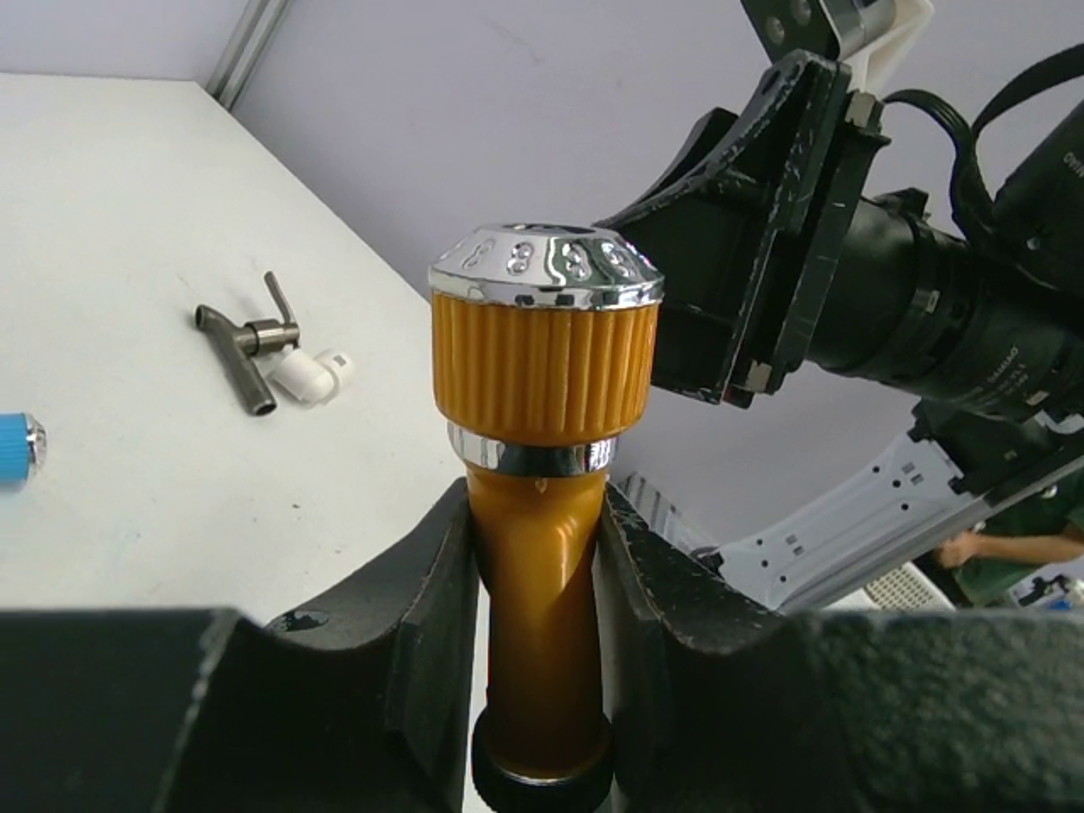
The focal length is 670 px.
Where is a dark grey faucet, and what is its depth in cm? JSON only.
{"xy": [261, 337], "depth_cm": 55.2}
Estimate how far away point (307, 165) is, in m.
0.838
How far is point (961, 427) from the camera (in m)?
0.485
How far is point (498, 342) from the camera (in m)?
0.107
